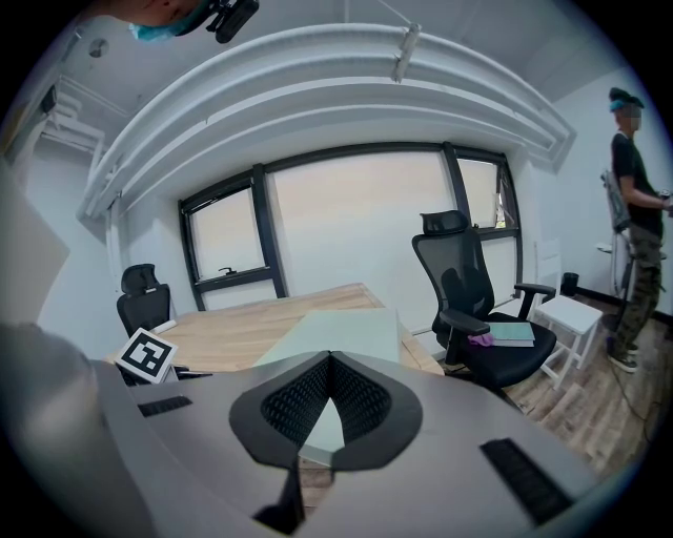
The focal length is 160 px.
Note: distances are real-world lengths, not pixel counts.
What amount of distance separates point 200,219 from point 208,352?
4.303 ft

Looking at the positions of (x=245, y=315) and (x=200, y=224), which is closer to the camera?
(x=245, y=315)

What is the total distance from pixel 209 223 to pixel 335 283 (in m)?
1.200

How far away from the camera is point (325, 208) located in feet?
3.783

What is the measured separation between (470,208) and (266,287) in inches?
75.95

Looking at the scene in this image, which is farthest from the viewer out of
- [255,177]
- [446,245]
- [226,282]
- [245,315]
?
[226,282]

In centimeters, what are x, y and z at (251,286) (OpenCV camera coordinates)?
(-65.9, 12.7, 119.6)

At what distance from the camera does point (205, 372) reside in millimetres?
285

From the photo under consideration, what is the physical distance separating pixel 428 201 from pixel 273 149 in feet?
4.069

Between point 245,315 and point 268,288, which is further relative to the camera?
point 268,288

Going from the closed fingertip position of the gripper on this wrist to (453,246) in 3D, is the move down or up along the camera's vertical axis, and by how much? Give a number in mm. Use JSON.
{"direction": "up", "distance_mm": 195}

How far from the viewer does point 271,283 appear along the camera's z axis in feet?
3.899

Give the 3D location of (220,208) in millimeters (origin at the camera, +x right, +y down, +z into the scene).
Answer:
(-953, -521, 1123)

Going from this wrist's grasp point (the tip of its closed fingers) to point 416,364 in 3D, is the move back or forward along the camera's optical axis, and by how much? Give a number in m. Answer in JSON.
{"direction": "forward", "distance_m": 0.128}

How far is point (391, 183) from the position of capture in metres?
1.116

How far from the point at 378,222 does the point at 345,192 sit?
33.3 centimetres

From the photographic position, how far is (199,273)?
1214 millimetres

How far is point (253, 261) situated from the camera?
119.9cm

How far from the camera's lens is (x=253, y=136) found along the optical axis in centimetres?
80.0

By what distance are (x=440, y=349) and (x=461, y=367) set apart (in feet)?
1.919

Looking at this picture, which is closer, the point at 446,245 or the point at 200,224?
the point at 446,245

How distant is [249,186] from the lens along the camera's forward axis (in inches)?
42.84

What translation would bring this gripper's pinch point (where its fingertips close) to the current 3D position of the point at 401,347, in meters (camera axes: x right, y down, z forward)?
(0.142, 0.101, 0.182)

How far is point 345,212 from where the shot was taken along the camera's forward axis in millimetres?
1154

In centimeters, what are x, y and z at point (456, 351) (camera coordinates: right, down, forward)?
(49.9, 33.0, 51.3)

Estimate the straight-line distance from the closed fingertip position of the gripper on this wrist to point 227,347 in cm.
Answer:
46.8

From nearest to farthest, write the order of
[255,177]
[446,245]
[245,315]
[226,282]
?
[245,315], [446,245], [255,177], [226,282]
